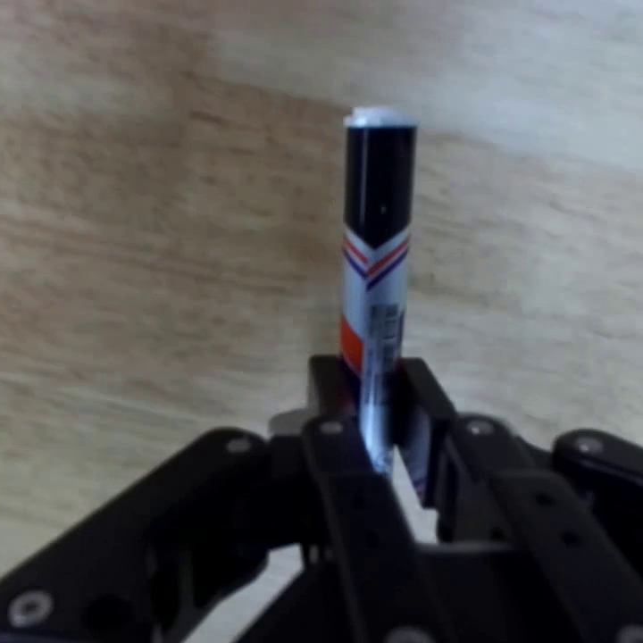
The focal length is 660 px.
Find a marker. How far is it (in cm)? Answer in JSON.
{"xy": [379, 128], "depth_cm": 14.0}
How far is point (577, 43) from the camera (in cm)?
19.6
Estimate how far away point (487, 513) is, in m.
0.103
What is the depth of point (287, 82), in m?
0.201
